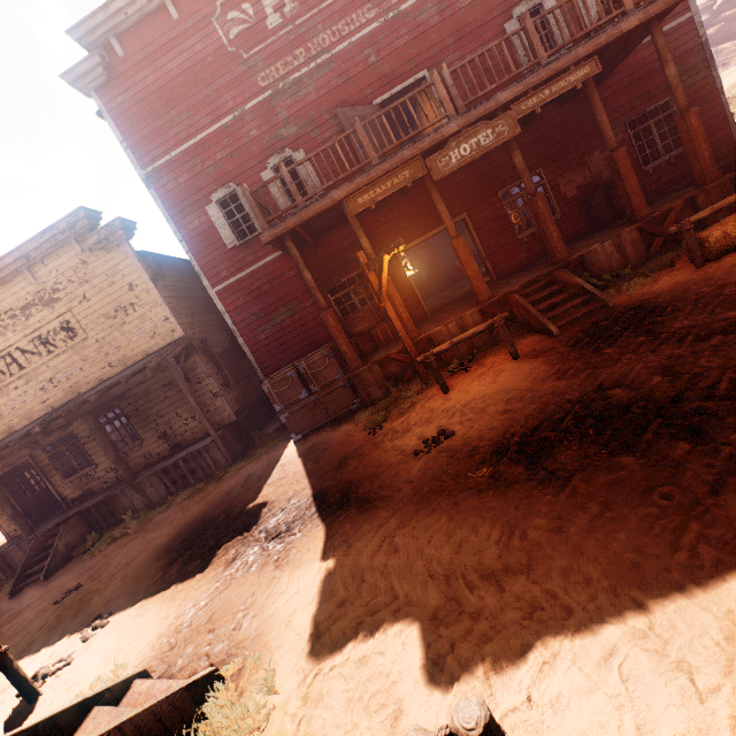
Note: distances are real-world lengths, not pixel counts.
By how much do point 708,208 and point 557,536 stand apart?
7.26 m

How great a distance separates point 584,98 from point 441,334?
8.38 m

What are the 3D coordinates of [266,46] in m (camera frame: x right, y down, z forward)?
(-2.92, -9.21, 10.55)

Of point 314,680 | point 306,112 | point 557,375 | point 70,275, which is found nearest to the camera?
point 314,680

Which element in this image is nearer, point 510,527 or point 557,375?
point 510,527

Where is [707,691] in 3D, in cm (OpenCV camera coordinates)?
(159, 151, 172)

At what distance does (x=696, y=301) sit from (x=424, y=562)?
18.7 ft

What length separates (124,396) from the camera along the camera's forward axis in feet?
41.0

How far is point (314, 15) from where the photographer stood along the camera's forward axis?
1038 cm

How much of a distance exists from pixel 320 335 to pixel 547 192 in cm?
822

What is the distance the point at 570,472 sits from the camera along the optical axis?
3537 millimetres

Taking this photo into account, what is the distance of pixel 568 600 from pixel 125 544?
10.3m

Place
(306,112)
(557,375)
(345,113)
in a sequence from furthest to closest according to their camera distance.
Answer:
1. (306,112)
2. (345,113)
3. (557,375)

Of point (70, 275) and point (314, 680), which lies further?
point (70, 275)

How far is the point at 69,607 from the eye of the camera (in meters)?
6.98

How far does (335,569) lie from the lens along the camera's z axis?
3967 millimetres

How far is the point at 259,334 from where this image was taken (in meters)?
12.1

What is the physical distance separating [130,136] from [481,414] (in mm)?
12947

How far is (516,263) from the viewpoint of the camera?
11.5m

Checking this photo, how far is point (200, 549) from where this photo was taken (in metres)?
6.41

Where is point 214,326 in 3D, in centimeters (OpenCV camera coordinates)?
(-601, -164, 1441)

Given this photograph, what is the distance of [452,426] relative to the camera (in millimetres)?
5812

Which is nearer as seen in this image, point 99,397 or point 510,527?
point 510,527
